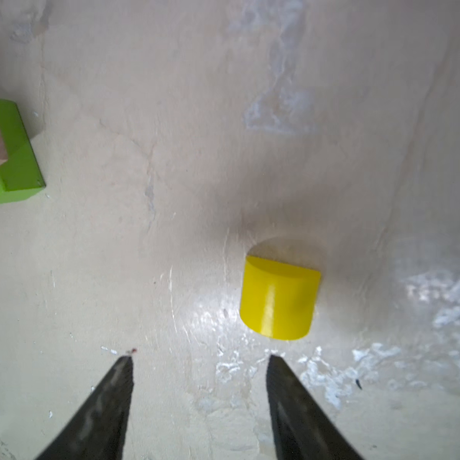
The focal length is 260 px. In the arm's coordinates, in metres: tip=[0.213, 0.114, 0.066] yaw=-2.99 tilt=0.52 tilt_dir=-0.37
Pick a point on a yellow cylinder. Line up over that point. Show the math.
Yellow cylinder: pixel (278, 298)
Where the gripper would land: (236, 312)
Offset right in the picture ≈ 0.021 m
Offset up in the picture ≈ 0.015 m
Picture right, in the arm's axes = (cos(yaw), sin(yaw)) = (cos(-2.99), sin(-2.99)) = (-0.989, -0.151)
Picture up, in the arm's axes = (-sin(yaw), cos(yaw)) = (0.151, -0.989)
Move = offset right * picture right + offset up * picture up = 0.021 * (-0.989, -0.151) + 0.015 * (0.151, -0.989) = (-0.019, -0.018) m
Target = tip + move = (0.213, 0.114) + (-0.019, -0.018) = (0.194, 0.096) m
Length of the move = sqrt((-0.019)^2 + (-0.018)^2) = 0.026 m
Lined up before moving (within 0.02 m)? 0.026 >= 0.02, so no
